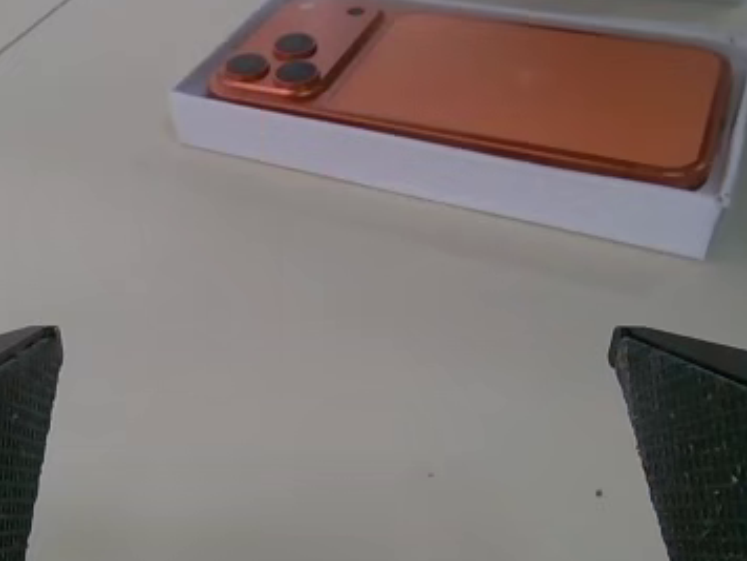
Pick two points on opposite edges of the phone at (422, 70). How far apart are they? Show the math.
Physical span ≈ 15.7 cm
Edge pixels: (241, 40), (721, 122)
Span in pixels = √((721 − 241)² + (122 − 40)²) = 487 px
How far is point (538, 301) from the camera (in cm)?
21.8
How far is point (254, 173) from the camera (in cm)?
27.6
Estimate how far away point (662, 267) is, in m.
0.22
